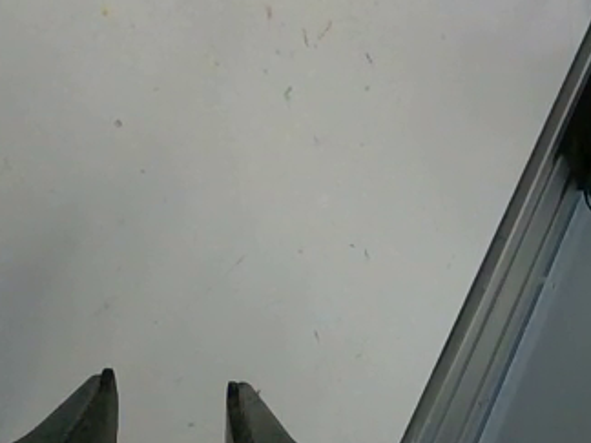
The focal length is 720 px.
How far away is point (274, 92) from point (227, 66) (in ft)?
0.107

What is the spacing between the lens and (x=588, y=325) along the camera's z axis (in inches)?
25.65

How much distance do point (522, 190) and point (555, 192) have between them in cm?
4.7

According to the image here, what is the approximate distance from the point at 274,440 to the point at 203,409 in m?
0.237

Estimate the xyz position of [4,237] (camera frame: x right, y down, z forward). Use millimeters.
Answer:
(-109, 6, 257)

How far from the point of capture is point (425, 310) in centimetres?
46.8

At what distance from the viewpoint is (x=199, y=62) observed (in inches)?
12.79

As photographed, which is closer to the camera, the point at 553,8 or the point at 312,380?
the point at 312,380

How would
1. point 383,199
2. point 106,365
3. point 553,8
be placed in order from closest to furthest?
point 106,365
point 383,199
point 553,8

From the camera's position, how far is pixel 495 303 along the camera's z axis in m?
0.532

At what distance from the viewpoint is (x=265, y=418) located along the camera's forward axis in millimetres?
115

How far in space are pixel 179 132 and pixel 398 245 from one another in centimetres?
17.7

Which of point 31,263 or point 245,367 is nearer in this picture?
point 31,263

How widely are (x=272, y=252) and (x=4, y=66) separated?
160mm

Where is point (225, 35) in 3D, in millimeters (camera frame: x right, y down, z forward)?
(-33, -84, 336)

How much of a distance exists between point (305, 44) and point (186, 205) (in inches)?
4.38

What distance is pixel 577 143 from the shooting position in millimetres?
592

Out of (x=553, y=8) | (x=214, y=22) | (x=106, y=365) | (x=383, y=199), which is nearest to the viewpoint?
(x=106, y=365)

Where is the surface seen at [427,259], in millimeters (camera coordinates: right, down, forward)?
(82, 25, 467)

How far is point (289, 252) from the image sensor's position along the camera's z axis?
1.224 feet

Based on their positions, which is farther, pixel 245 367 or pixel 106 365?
pixel 245 367

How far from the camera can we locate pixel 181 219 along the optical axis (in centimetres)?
32.0

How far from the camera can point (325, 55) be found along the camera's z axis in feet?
1.271
